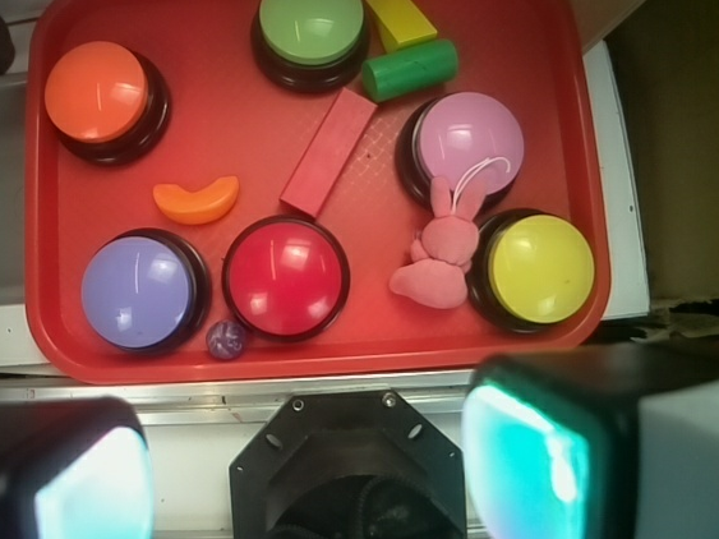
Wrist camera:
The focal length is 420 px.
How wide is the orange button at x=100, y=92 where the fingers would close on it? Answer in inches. 2.8
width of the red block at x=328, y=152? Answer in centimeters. 2.8
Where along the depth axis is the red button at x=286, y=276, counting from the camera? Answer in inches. 10.4
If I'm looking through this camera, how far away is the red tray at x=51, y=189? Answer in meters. 0.294
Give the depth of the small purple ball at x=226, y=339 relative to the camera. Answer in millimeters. 276
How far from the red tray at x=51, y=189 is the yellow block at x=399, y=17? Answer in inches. 10.9
